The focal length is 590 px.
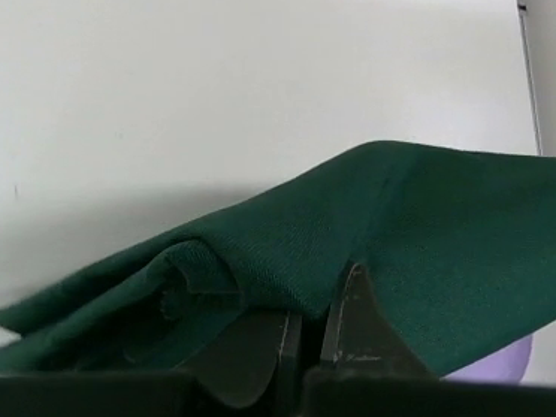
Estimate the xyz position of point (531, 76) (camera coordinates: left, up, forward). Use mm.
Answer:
(-405, 211, 900)

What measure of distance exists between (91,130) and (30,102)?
50 mm

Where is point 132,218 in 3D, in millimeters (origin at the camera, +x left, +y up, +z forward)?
(123, -9, 518)

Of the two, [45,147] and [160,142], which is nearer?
[45,147]

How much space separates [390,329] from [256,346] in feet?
0.07

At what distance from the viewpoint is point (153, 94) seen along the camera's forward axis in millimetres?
537

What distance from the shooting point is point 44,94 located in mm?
490

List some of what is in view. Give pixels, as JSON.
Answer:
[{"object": "cloth", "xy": [464, 233]}]

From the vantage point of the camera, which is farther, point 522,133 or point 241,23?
point 522,133

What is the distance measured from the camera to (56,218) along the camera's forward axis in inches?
19.17

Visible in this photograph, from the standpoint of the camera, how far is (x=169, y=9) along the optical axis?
554mm

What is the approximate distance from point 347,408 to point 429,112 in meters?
0.74

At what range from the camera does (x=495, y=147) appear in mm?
811

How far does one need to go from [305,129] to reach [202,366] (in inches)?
21.77

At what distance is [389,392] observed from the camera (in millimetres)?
33

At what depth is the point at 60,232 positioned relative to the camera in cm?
48.7

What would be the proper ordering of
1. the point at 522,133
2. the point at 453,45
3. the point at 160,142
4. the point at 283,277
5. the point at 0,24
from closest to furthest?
the point at 283,277 < the point at 0,24 < the point at 160,142 < the point at 453,45 < the point at 522,133

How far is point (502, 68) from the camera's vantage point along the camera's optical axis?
0.84 m
